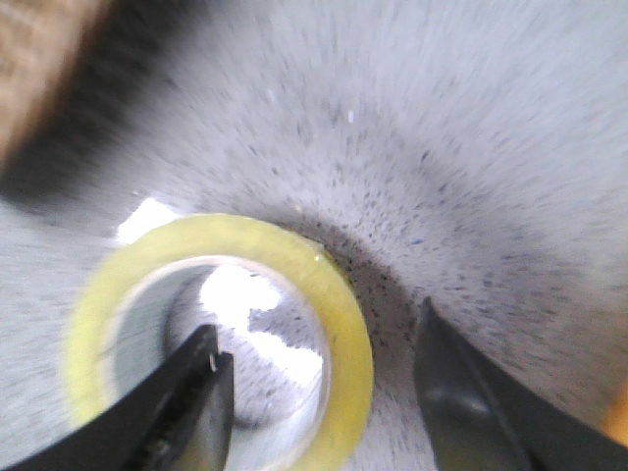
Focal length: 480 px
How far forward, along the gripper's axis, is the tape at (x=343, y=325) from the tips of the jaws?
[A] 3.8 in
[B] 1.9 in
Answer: [B] 1.9 in
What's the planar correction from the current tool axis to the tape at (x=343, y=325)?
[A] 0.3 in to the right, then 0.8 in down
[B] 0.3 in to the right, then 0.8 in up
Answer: [A] 0.3 in to the right, then 0.8 in down
